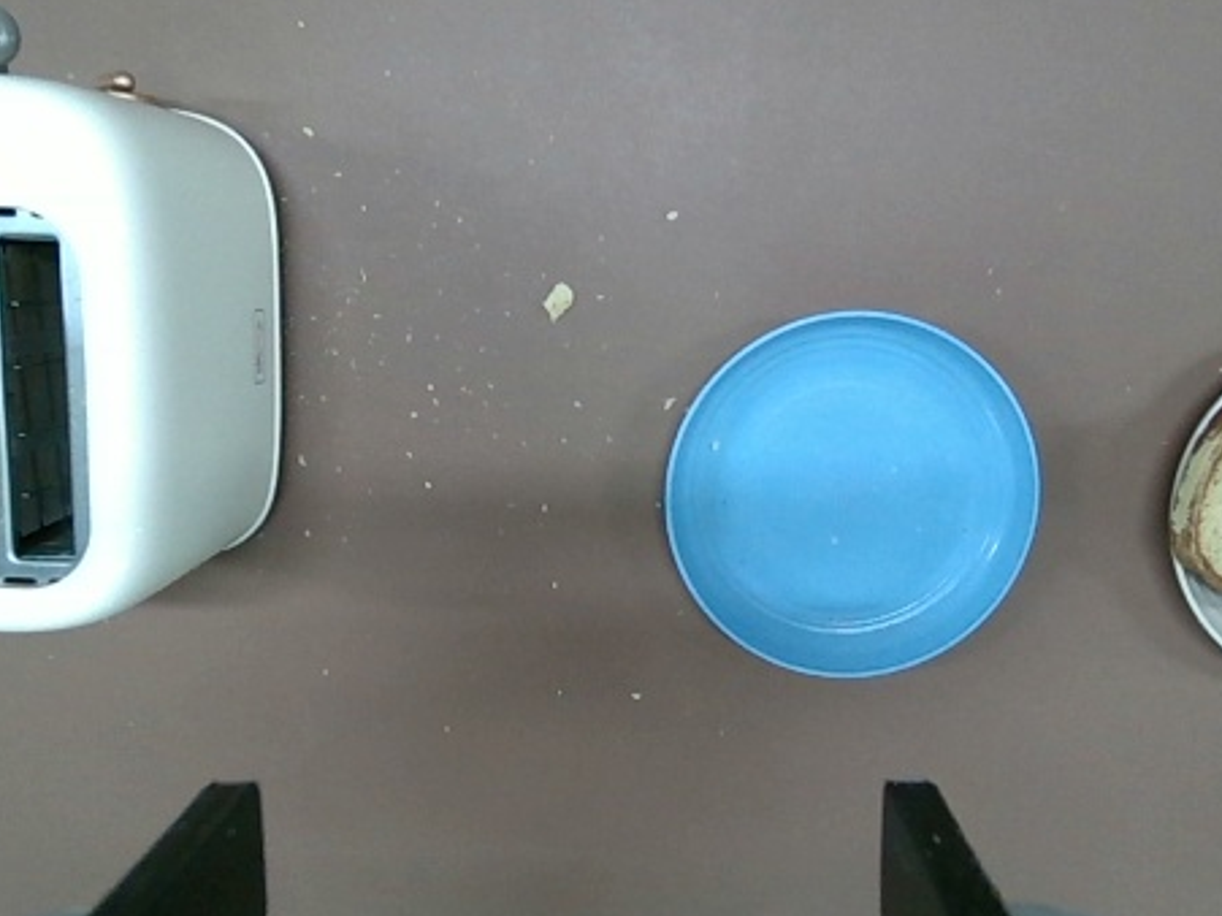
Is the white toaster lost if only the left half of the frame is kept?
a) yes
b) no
b
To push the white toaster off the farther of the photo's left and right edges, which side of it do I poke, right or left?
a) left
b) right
a
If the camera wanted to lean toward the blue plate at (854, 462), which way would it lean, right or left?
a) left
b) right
b
